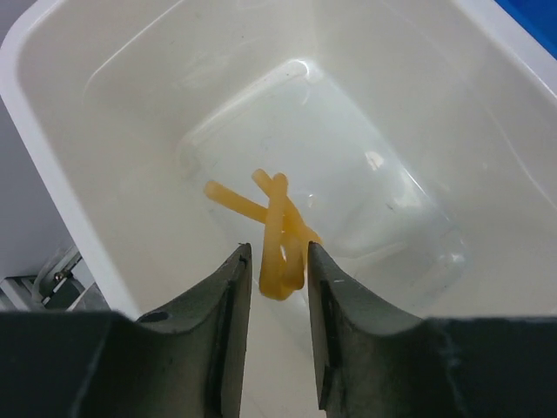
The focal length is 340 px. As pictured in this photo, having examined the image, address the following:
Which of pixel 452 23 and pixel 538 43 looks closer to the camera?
pixel 538 43

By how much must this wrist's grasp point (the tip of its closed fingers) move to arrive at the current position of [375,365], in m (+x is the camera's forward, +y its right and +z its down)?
(-0.099, 0.016, 0.004)

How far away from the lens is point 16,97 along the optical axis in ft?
0.626

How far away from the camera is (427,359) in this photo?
34mm

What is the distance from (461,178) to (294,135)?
0.543ft

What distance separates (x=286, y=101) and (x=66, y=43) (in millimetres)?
203

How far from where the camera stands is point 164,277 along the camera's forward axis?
196 mm

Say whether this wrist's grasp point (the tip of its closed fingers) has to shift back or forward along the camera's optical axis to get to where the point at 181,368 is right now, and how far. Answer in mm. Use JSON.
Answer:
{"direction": "back", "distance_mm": 97}

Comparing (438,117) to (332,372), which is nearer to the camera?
(332,372)

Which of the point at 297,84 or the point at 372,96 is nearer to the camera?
the point at 372,96

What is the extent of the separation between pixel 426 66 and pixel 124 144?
22.9 centimetres

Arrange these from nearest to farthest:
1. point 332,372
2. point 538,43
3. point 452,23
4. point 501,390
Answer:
1. point 501,390
2. point 332,372
3. point 538,43
4. point 452,23

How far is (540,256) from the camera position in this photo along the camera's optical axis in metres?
0.205

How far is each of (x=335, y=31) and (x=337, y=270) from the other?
250 millimetres

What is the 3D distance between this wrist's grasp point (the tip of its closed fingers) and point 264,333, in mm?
157

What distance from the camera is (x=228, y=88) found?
13.81 inches

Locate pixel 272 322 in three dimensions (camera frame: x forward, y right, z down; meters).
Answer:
(0.314, -0.010, 0.104)

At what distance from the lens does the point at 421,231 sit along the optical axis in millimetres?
318

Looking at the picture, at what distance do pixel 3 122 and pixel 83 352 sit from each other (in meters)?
0.312

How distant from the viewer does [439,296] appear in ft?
1.007

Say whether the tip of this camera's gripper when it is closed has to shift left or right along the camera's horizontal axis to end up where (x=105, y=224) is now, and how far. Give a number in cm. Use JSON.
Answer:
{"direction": "left", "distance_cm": 9.4}

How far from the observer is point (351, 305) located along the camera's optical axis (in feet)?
0.272

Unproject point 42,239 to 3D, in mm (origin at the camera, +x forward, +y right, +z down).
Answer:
(377, -270, 33)

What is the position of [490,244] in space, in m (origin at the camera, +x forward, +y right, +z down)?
(0.265, 0.162, 0.027)

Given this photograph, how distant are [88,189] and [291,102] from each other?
23.0 cm

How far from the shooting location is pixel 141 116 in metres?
0.298

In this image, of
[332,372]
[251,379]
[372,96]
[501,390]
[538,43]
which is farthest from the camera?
[372,96]
